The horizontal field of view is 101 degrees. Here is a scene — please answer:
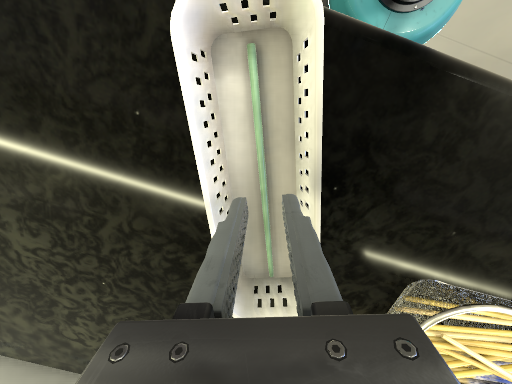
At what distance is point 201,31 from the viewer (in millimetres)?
169

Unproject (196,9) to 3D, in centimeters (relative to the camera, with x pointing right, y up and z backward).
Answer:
(-4.1, 12.7, -14.8)

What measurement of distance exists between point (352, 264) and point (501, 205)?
0.172 meters

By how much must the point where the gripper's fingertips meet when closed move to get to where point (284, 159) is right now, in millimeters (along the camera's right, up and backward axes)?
(23, 45, -60)

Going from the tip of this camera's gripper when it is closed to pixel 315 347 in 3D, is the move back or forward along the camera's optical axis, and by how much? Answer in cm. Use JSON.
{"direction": "back", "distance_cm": 11.8}

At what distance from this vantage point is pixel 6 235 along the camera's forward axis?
285 mm

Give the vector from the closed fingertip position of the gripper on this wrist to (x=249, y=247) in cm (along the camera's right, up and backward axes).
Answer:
(-1.5, -6.0, -10.4)

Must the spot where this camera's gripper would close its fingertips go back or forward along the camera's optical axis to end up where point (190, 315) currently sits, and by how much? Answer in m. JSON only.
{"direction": "back", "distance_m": 0.099}

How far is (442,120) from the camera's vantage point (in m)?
0.208

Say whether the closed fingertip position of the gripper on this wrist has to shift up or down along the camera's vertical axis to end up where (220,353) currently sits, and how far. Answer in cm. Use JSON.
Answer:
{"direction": "down", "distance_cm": 2.7}

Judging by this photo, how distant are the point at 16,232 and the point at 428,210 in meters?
0.516

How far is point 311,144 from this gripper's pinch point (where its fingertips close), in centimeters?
6.3

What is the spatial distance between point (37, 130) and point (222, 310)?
29.3cm

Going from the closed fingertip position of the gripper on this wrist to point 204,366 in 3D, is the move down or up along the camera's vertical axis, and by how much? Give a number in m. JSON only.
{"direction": "down", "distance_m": 0.029}

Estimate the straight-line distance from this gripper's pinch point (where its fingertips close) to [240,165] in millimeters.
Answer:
79

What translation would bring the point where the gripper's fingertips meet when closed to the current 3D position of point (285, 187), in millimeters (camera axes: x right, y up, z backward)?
(26, 16, -72)

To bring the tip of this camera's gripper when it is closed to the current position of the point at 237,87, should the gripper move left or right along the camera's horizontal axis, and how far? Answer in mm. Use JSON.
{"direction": "left", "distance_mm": 25}

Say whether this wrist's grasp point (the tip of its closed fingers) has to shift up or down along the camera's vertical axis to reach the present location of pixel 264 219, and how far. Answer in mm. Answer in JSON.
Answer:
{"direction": "down", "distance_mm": 21}

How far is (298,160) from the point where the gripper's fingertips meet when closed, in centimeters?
7.5

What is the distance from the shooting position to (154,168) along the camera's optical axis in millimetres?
240
